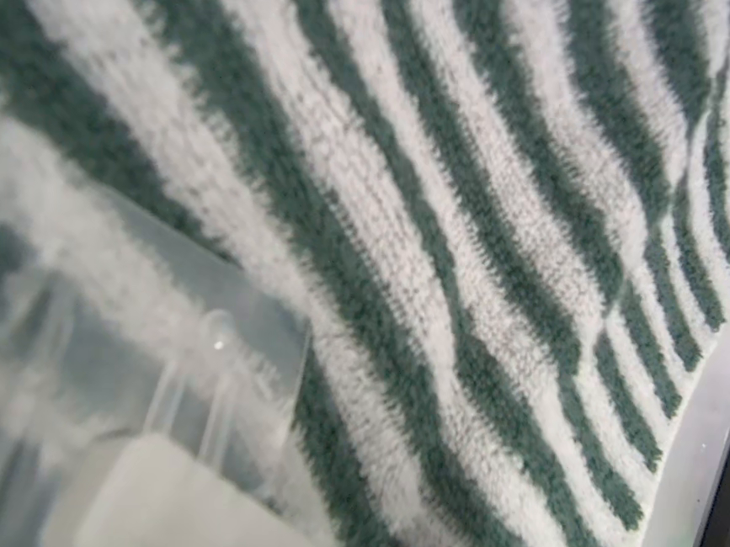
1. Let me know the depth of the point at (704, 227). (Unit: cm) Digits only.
18.2
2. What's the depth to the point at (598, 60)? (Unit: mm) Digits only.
115
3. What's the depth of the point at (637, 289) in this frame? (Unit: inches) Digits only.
6.0
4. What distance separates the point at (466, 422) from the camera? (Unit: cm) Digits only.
11.8
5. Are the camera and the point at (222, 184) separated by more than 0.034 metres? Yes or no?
Yes.
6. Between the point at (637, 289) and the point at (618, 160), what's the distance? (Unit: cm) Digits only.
4.2
